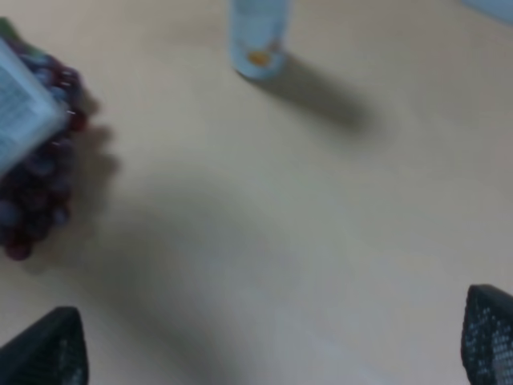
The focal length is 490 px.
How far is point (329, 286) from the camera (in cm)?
37.8
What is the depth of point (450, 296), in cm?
38.4
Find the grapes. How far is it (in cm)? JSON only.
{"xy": [37, 193], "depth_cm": 34.2}
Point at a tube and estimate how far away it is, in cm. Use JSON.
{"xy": [259, 37], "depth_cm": 40.0}
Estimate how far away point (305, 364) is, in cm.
35.4
